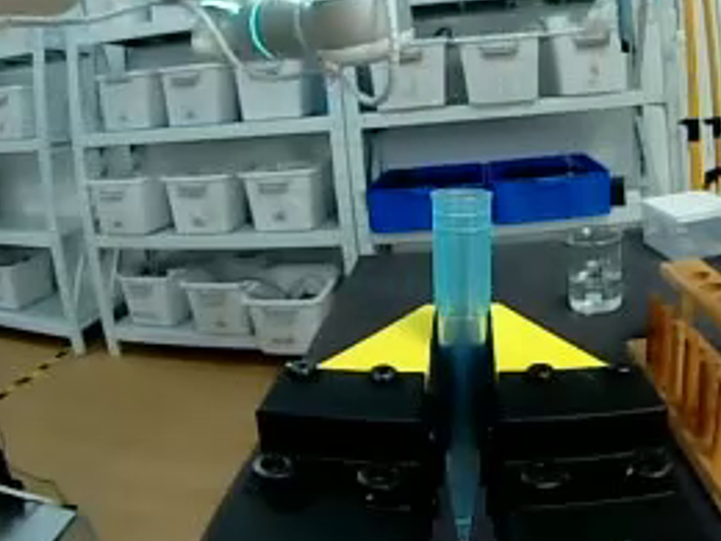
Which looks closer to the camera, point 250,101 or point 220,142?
point 250,101

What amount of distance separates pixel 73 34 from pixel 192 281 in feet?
3.74

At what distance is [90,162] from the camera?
2.63m

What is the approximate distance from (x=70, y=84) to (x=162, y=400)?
1.30 m

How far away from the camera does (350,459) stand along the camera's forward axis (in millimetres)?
91

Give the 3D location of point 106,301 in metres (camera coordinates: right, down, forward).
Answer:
(-1.129, 0.198, 2.459)

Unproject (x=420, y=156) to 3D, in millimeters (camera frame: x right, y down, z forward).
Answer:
(261, -499, 2525)

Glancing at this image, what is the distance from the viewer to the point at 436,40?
1.83m

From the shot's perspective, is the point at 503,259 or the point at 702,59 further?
the point at 702,59

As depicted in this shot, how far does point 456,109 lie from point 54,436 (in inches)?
72.33

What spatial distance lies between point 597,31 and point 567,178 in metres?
0.52

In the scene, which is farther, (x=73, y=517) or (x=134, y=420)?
(x=134, y=420)

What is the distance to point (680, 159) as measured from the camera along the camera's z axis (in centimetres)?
184.8

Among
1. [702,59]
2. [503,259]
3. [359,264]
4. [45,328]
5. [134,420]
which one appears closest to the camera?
[503,259]

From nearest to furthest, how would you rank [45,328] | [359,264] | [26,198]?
[359,264] < [45,328] < [26,198]

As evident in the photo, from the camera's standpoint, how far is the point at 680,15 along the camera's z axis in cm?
161.8

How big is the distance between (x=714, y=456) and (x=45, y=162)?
257.0 cm

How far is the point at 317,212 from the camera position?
87.70 inches

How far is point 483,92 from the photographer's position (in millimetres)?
1857

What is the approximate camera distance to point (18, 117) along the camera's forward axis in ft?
7.45

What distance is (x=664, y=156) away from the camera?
2.24m

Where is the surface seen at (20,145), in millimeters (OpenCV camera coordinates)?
(-1543, -429, 2279)

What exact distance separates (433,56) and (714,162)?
1250mm
